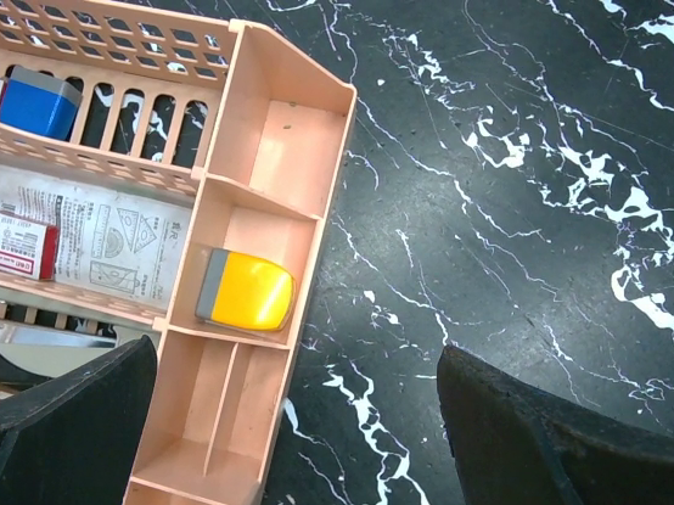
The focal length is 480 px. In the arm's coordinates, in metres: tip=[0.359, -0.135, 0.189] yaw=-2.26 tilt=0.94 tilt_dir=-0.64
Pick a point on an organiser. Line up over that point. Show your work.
Organiser: at (250, 121)
Going straight down, the gripper lands at: (315, 340)
Offset right in the picture ≈ -0.038 m
Offset up in the picture ≈ 0.134 m
Picture right, in the arm's axes = (cos(yaw), sin(yaw)) = (cos(-2.26), sin(-2.26)) = (-0.636, -0.772)
Picture up, in the arm's axes = (-sin(yaw), cos(yaw)) = (0.772, -0.636)
Move = offset right * picture right + offset up * picture up = -0.038 * (-0.636, -0.772) + 0.134 * (0.772, -0.636) = (0.128, -0.056) m
New position = tip + move = (0.359, -0.135) + (0.128, -0.056) = (0.487, -0.191) m
Length of the move = sqrt(0.128^2 + (-0.056)^2) = 0.140 m
Already lined up (within 0.02 m)? 0.140 >= 0.02, so no
